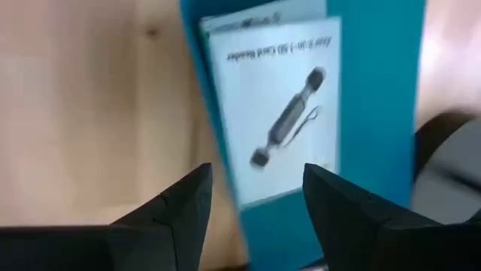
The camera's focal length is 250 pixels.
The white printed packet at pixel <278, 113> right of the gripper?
yep

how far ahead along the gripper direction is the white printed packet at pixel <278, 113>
7.0 cm

